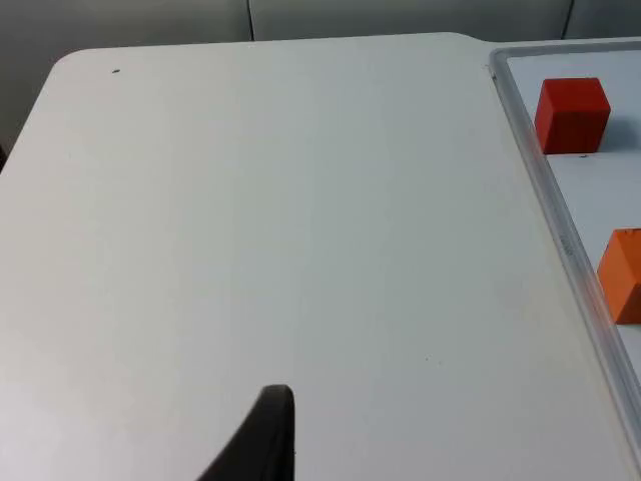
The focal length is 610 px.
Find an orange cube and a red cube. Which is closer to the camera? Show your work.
Orange cube: at (623, 276), depth ≈ 42.9 cm
Red cube: at (571, 114), depth ≈ 54.5 cm
Comparison: 42.9 < 54.5
Closer: orange cube
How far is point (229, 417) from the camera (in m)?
0.42
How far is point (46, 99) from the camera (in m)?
0.68
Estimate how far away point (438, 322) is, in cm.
46.6
